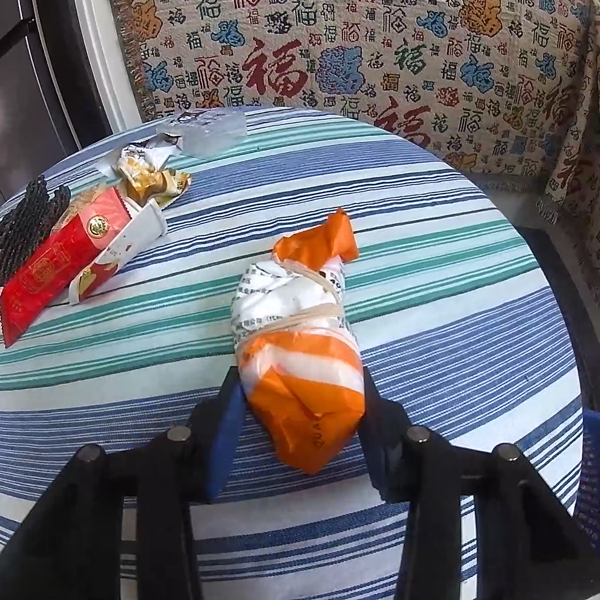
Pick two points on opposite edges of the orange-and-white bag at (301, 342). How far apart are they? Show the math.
Physical size ~ 4.2 cm
Edge pixels: (235, 345), (355, 340)
Apparent size = sqrt((355 - 235)**2 + (345 - 340)**2) = 120 px
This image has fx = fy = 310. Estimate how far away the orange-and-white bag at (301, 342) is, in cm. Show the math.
Distance from the camera = focal length * physical size / apparent size = 310 * 4.2 / 120 = 10.8 cm
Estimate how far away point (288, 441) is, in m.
0.094
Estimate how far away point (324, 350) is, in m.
0.100
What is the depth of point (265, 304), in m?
0.115
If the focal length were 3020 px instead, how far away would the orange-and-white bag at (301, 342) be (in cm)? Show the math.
Distance from the camera = focal length * physical size / apparent size = 3020 * 4.2 / 120 = 105.7 cm
